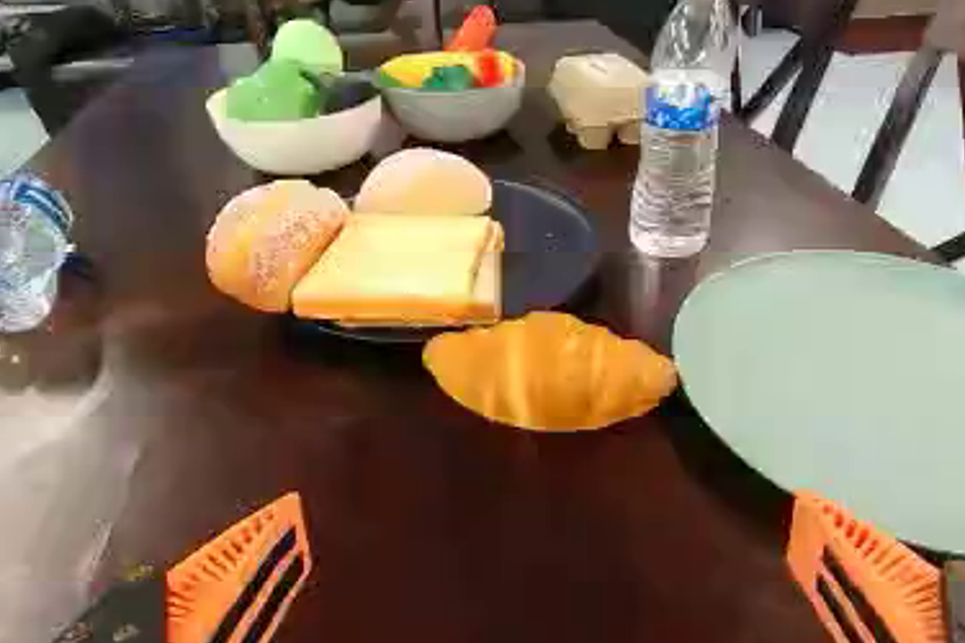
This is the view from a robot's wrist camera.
The span of the orange-brown croissant from edge to edge is 0.065 meters.
The overall length of the orange-brown croissant works out to 0.136 meters.
Between the grey bowl near (454,111) and the orange-brown croissant, the one lying at greater depth is the grey bowl.
The straight-line distance between the egg carton and the dark table is 0.514 meters.
Measured from the camera, the closer of the egg carton and the dark table is the dark table.
